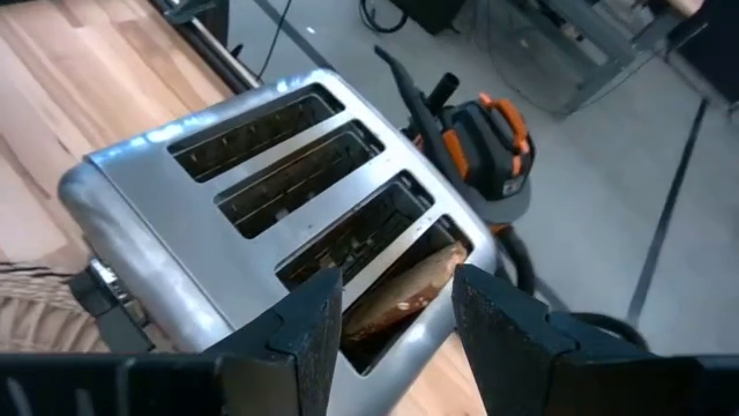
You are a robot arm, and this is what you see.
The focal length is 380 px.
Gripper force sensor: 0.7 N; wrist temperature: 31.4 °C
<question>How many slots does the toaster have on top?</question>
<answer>The toaster has four slots on top.</answer>
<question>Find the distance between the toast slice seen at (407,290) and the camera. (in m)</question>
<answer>0.26 meters.</answer>
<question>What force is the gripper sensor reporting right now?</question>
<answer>The gripper force sensor is reporting 0.7 N.</answer>
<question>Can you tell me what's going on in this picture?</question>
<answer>A black gripper is reaching over a shiny silver toaster that sits on a wooden table, with a piece of bread in the slot nearest the gripper's right finger. Beyond the table is a grey floor with dark lines, where a black and orange machine with a hose can be seen. Part of a woven basket shows at the left edge.</answer>
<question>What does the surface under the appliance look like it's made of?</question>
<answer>Light-coloured wood</answer>
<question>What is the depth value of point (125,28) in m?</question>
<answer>Around 0.50 meters.</answer>
